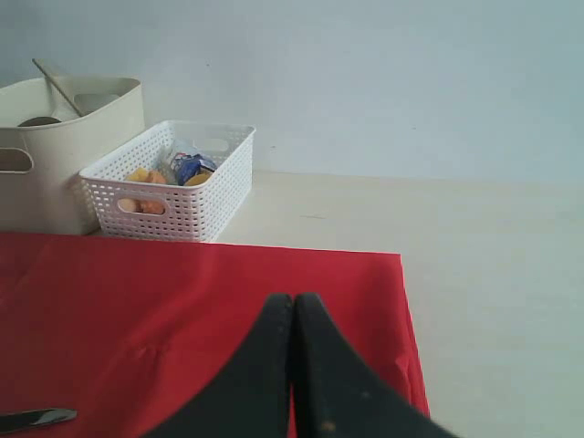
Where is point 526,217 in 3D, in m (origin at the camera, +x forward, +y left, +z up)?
(0.579, -0.302, -0.021)

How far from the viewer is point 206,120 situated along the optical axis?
27.19 inches

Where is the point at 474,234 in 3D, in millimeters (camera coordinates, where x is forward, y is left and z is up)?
(541, -221, -40)

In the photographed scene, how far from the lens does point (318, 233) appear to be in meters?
0.548

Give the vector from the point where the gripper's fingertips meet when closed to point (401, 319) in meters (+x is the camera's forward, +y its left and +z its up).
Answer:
(0.276, -0.096, -0.070)

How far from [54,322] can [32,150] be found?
0.629ft

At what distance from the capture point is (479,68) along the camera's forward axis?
58.6cm

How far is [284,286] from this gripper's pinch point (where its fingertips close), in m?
0.320

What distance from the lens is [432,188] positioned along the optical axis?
65.5 centimetres

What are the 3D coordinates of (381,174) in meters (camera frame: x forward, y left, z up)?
(0.686, -0.140, 0.040)

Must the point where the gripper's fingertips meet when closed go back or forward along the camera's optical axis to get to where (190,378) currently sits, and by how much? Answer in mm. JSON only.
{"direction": "forward", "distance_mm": 227}

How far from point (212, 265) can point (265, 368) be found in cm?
39.4

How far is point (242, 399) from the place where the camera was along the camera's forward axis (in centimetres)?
7.0

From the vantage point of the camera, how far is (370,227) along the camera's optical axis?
558mm

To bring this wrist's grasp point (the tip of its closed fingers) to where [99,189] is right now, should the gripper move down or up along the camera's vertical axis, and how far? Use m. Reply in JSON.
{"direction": "up", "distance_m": 0.046}

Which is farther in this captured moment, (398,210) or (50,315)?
(398,210)

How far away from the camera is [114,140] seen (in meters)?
0.559

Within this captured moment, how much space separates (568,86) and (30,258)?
667mm

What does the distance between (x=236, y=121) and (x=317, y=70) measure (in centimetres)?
14.6

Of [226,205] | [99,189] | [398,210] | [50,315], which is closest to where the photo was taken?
[50,315]

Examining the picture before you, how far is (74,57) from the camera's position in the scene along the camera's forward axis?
0.676 m

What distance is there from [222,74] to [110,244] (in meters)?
0.292

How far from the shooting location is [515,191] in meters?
0.644

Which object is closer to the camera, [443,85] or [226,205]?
[226,205]

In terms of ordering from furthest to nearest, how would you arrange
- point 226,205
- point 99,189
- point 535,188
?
point 535,188, point 226,205, point 99,189

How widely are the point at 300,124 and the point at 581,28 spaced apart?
36.8 cm

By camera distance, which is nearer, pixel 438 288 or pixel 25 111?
pixel 438 288
